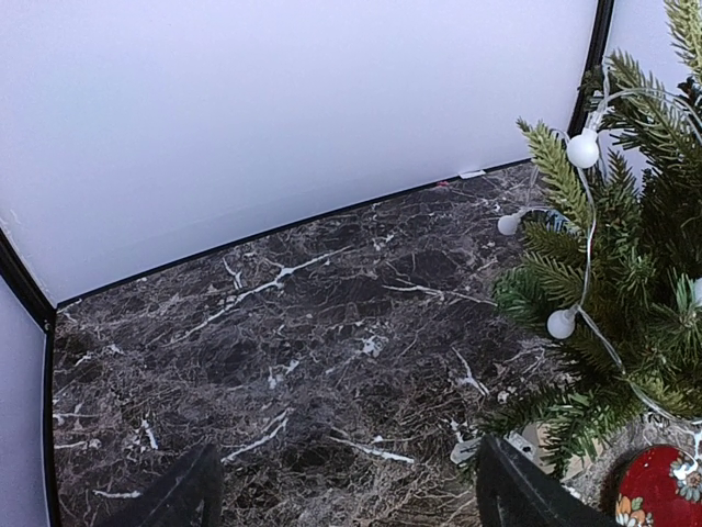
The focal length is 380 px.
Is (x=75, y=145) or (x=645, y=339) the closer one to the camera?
(x=645, y=339)

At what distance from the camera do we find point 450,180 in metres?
0.706

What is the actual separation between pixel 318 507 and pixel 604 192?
1.065 feet

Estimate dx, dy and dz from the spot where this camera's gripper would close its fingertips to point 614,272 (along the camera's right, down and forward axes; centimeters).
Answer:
(12.7, -5.0, 5.4)

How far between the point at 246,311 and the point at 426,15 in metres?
0.499

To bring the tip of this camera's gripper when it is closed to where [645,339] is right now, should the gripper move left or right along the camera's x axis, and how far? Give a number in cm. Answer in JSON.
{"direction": "right", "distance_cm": 13.6}

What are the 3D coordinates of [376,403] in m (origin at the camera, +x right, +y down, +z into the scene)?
(0.036, 0.142, 0.368)

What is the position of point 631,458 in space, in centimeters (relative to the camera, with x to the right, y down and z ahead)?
(31.9, 21.2, 28.9)

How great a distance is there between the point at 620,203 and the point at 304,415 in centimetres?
32.9

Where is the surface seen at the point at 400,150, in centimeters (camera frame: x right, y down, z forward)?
(10.2, -19.6, 62.3)

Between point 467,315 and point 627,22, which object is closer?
point 467,315

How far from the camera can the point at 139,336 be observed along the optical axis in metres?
0.426

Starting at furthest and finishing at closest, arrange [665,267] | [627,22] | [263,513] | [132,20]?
[627,22]
[132,20]
[263,513]
[665,267]

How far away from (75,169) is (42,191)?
0.059 meters

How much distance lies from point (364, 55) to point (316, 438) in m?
0.494

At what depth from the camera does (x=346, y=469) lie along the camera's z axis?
1.042 ft

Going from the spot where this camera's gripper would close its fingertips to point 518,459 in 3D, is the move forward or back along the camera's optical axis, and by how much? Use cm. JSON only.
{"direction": "back", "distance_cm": 1.7}

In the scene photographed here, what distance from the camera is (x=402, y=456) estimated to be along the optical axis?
0.326 m

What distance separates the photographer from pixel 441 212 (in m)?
0.603

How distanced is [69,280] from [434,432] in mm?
551

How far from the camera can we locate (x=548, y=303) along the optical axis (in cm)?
18.2

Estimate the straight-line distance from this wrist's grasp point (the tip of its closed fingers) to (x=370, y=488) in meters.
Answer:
0.260

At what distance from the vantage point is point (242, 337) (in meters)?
0.430

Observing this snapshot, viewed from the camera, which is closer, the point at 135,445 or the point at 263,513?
the point at 263,513

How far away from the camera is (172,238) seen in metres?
0.529

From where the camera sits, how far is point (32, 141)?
0.340 metres

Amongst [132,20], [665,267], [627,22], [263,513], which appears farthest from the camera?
[627,22]
